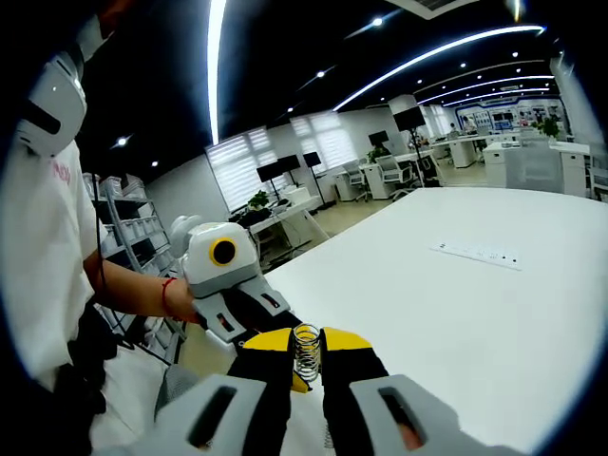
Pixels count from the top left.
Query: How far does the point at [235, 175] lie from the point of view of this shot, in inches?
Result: Roughly 170 inches
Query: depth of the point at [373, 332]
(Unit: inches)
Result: Roughly 13 inches
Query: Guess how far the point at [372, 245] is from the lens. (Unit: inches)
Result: Roughly 27 inches
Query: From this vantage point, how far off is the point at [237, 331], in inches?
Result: Roughly 6 inches
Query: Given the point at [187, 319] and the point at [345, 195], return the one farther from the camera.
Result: The point at [345, 195]
